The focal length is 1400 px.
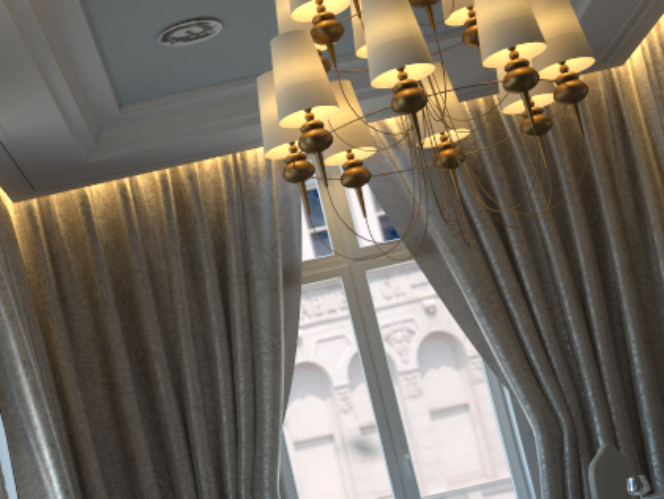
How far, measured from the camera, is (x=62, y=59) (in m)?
8.52

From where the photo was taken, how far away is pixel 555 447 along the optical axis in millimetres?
10598

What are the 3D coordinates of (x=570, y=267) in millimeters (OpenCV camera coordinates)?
(1858, 145, 11221)

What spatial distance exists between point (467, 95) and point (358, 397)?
23.8 feet

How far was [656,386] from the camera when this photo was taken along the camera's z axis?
425 inches

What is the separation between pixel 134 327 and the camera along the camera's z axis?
1095cm

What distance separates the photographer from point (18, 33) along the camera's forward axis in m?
7.53

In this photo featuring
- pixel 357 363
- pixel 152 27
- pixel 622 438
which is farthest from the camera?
pixel 357 363

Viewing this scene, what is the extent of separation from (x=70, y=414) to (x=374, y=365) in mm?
2456

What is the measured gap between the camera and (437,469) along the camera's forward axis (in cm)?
1749

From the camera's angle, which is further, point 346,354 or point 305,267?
point 346,354

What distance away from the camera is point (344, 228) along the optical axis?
37.5ft

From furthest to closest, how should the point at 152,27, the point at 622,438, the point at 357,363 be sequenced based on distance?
1. the point at 357,363
2. the point at 622,438
3. the point at 152,27

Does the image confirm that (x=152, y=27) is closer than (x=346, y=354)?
Yes

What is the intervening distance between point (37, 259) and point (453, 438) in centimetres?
808

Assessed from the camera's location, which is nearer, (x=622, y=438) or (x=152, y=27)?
(x=152, y=27)

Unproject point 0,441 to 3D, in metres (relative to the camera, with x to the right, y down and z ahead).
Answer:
(-2.27, 1.32, 9.43)

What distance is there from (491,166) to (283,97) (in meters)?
5.60

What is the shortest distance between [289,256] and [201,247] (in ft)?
2.33

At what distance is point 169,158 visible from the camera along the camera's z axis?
10.7m

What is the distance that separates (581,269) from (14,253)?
433 centimetres

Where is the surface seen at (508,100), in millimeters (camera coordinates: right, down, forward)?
(786, -668, 6394)

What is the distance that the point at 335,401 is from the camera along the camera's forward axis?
17.6 metres
